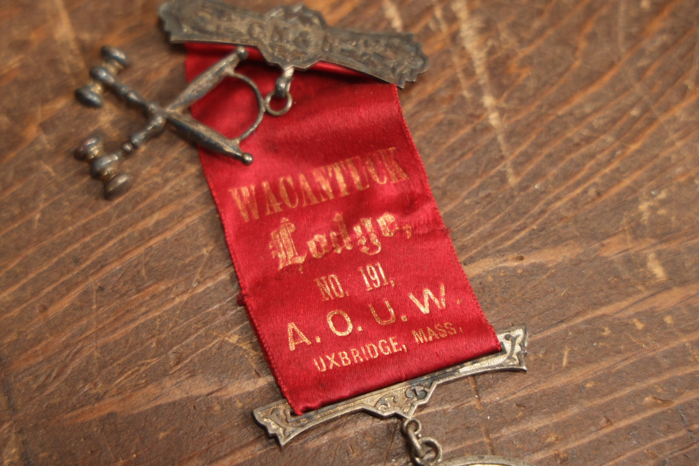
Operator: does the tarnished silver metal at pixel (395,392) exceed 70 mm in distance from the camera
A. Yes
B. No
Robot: A.
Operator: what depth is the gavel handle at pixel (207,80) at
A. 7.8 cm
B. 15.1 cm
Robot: B.
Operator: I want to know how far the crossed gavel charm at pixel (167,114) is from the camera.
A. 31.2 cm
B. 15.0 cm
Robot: B.
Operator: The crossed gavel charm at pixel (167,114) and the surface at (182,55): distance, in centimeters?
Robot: 1.8 cm
